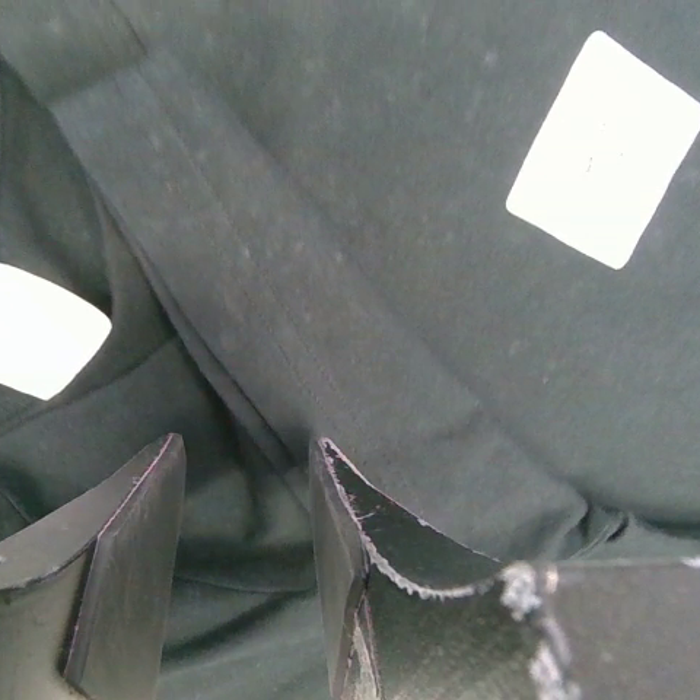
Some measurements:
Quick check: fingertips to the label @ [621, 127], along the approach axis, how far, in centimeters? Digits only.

7.4

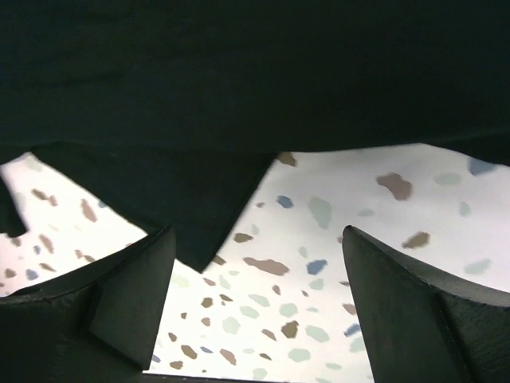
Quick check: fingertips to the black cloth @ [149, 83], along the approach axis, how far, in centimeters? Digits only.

7.7

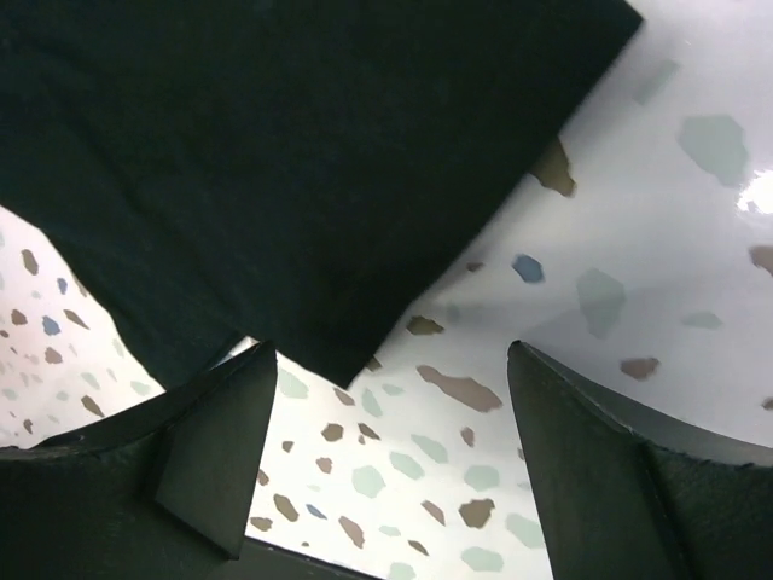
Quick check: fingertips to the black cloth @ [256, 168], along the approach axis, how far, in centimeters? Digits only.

5.5

